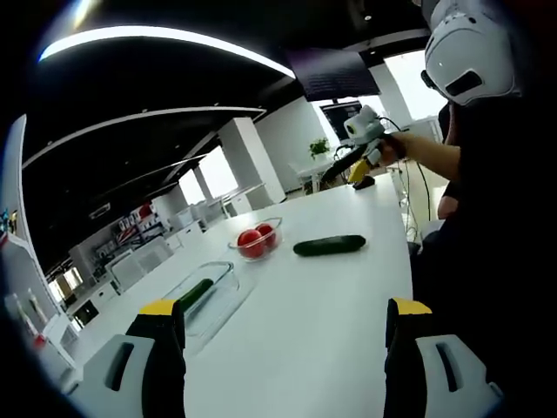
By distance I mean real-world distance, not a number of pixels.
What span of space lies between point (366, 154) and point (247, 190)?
3546mm

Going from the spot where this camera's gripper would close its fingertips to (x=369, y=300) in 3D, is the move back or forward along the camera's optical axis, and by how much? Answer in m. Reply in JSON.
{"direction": "forward", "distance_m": 0.082}

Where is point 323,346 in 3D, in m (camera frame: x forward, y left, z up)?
(0.171, -0.045, -0.158)

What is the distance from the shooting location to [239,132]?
3985 mm

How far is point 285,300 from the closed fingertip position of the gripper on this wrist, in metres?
0.19

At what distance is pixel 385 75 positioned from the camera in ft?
9.97

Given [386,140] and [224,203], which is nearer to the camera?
[386,140]

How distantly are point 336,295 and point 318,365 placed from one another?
0.12m

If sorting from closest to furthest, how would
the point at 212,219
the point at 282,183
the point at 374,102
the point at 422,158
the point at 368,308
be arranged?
the point at 368,308, the point at 422,158, the point at 212,219, the point at 374,102, the point at 282,183

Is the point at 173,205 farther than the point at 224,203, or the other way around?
the point at 173,205

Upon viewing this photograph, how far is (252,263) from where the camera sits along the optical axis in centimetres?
46.8

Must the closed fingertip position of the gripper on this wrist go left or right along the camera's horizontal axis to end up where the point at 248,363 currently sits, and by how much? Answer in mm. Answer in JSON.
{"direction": "left", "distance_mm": 45}

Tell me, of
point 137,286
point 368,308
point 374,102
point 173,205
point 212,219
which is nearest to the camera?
point 368,308

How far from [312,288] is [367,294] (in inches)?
3.79

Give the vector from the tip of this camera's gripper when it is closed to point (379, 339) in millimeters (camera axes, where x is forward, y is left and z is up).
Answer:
(20, -106, -89)

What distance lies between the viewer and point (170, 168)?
516.9cm

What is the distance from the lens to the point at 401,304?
0.266 feet

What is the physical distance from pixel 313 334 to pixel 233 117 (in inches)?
185.88

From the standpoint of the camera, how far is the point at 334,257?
0.34m

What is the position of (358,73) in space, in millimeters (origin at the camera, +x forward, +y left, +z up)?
(808, -441, 831)

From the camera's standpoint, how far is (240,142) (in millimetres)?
4073

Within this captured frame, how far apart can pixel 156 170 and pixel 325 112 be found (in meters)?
5.61

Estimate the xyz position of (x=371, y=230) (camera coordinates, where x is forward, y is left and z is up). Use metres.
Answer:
(0.370, -0.189, -0.041)

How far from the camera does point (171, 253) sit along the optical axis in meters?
1.01

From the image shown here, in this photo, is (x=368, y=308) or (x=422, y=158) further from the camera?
(x=422, y=158)

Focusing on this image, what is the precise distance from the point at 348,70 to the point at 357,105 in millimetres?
230

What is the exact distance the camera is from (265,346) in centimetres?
20.0
